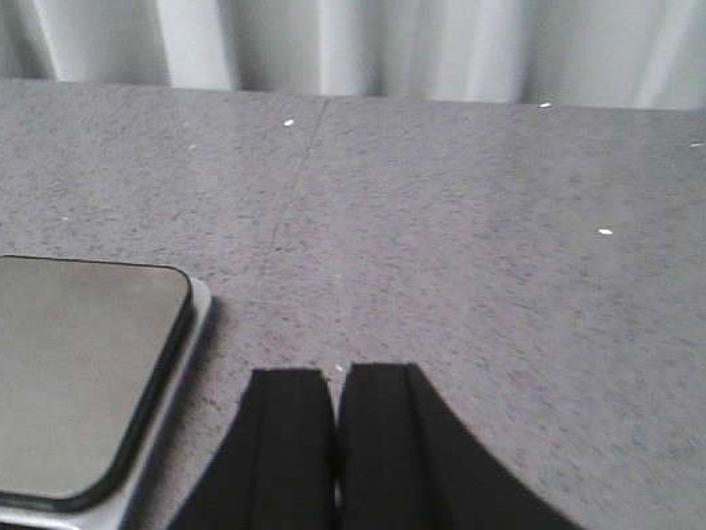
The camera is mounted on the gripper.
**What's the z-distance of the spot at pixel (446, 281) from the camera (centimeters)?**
41.8

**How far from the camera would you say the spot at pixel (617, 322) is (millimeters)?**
392

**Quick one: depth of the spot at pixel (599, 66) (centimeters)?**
57.5

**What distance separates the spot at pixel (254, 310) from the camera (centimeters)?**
40.0

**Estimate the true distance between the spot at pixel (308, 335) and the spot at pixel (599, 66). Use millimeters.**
371

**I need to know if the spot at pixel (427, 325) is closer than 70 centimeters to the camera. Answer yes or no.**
yes

